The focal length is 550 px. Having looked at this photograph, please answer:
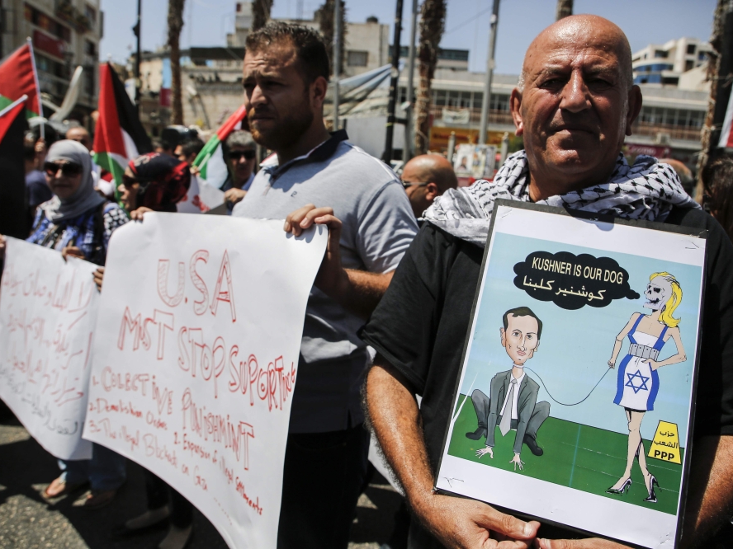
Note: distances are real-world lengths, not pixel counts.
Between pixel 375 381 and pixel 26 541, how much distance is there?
2534mm

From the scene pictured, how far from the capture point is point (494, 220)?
117 centimetres

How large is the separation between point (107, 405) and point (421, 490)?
162 cm

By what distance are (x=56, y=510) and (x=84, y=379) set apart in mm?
1071

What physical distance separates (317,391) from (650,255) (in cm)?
111

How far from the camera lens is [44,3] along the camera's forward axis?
43.9 m

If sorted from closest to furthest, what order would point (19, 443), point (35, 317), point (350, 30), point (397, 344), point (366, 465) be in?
point (397, 344), point (366, 465), point (35, 317), point (19, 443), point (350, 30)

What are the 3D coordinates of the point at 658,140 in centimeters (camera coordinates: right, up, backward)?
(2564, 1179, -4887)

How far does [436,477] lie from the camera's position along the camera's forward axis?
44.0 inches

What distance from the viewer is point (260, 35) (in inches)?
81.3

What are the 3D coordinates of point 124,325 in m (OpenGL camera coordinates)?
(-0.98, -0.21, -2.22)

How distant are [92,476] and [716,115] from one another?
5.64 m

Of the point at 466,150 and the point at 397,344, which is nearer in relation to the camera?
the point at 397,344

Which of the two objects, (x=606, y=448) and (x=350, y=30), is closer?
(x=606, y=448)

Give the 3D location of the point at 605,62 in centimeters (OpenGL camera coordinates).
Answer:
(51, 45, -119)

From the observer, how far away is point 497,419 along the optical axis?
1085mm

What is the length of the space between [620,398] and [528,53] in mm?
804

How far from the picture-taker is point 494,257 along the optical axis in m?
1.15

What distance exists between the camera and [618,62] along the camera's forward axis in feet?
3.93

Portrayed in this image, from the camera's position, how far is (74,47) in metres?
53.0

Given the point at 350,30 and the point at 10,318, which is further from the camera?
the point at 350,30

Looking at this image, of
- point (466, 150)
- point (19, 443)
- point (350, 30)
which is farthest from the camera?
point (350, 30)

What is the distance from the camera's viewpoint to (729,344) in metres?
1.07
